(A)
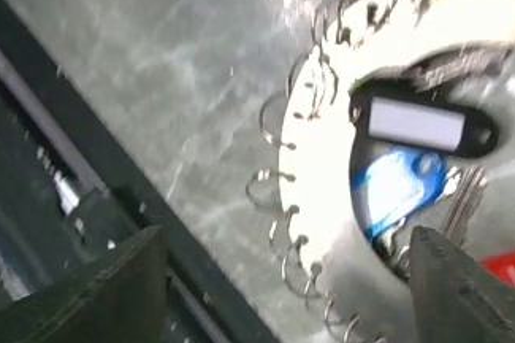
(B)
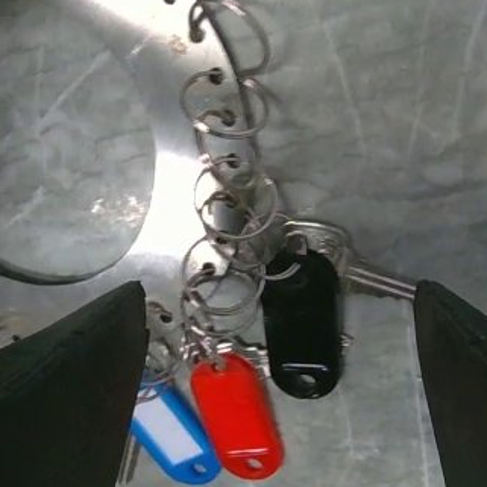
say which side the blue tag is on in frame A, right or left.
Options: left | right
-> right
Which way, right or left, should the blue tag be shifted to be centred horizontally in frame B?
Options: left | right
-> right
